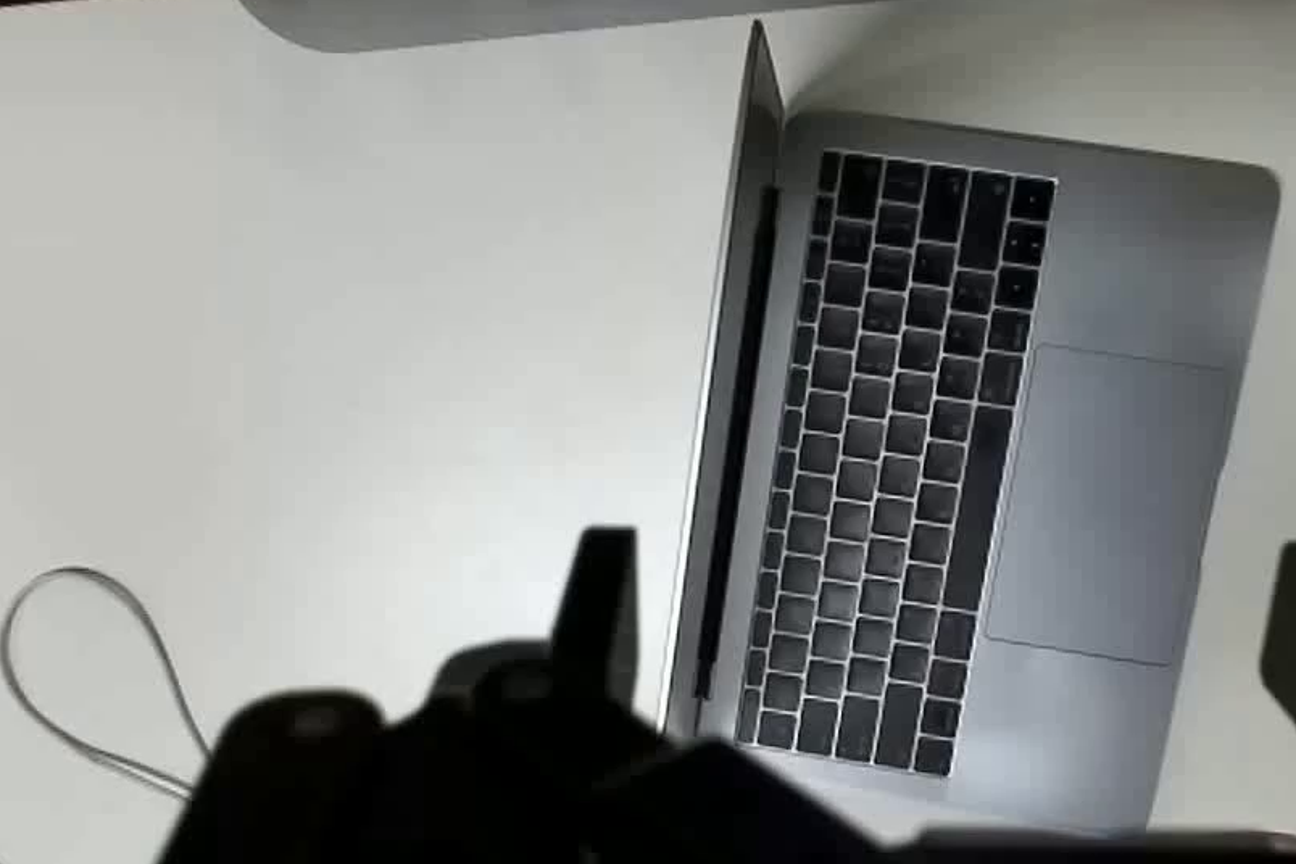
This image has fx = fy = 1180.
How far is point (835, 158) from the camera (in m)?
0.52
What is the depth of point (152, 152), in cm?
54.2
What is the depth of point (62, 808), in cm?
60.0
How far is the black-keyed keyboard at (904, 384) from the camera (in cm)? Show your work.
Actual size ≈ 27.7 cm
Edge pixels: (846, 759), (939, 165)
Apparent size = sqrt((939 - 846)^2 + (759 - 165)^2) = 601 px
Depth = focal length * actual size / apparent size = 1180 * 27.7 / 601 = 54.4 cm
